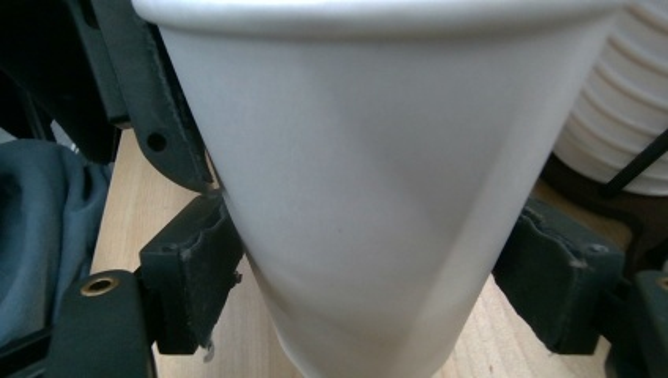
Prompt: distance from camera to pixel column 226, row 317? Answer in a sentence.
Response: Pixel column 226, row 317 lies at roughly 19.0 centimeters from the camera.

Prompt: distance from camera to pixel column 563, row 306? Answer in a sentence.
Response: Pixel column 563, row 306 lies at roughly 6.8 centimeters from the camera.

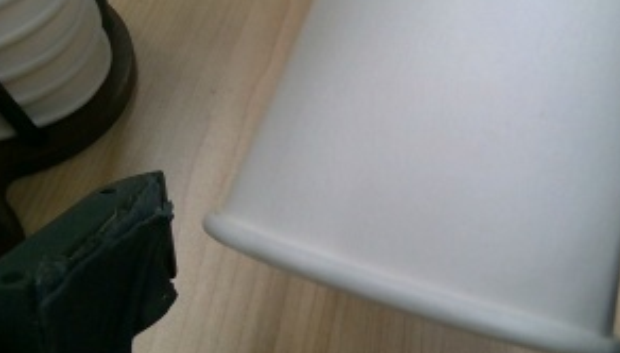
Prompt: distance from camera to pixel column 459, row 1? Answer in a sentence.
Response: Pixel column 459, row 1 lies at roughly 6.9 centimeters from the camera.

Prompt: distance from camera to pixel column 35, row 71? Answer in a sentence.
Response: Pixel column 35, row 71 lies at roughly 17.0 centimeters from the camera.

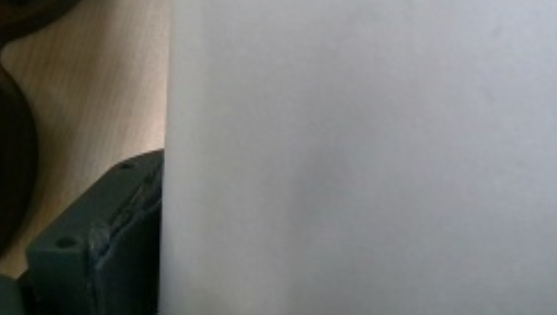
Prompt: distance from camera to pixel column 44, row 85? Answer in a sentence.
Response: Pixel column 44, row 85 lies at roughly 19.1 centimeters from the camera.

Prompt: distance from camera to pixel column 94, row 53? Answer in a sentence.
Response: Pixel column 94, row 53 lies at roughly 19.6 centimeters from the camera.

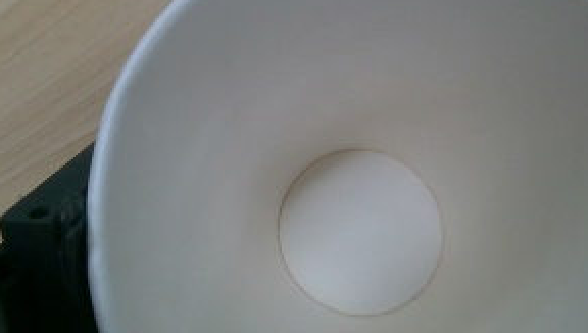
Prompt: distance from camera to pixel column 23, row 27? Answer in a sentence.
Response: Pixel column 23, row 27 lies at roughly 18.8 centimeters from the camera.

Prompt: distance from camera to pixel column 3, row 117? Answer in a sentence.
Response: Pixel column 3, row 117 lies at roughly 18.0 centimeters from the camera.

